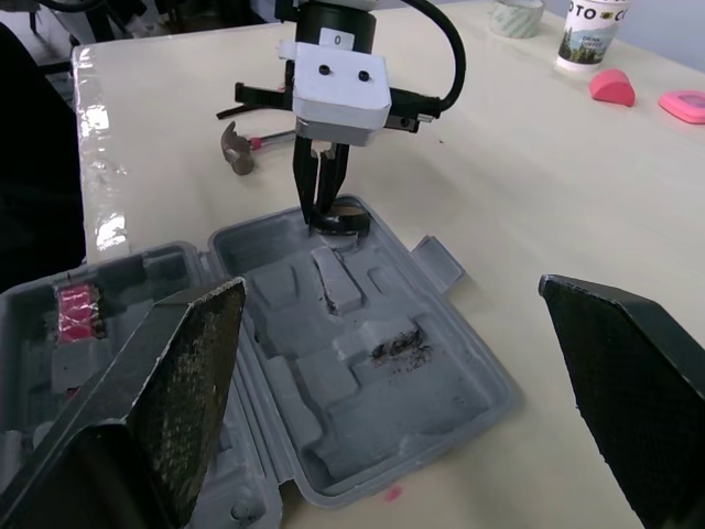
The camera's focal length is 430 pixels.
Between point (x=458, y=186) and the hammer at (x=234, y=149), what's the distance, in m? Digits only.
0.208
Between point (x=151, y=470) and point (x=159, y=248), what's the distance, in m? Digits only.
0.257
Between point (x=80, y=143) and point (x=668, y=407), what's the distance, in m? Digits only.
0.518
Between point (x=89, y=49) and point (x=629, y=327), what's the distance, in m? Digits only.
0.770
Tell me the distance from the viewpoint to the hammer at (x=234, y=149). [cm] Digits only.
39.8
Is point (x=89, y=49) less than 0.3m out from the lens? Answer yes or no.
no
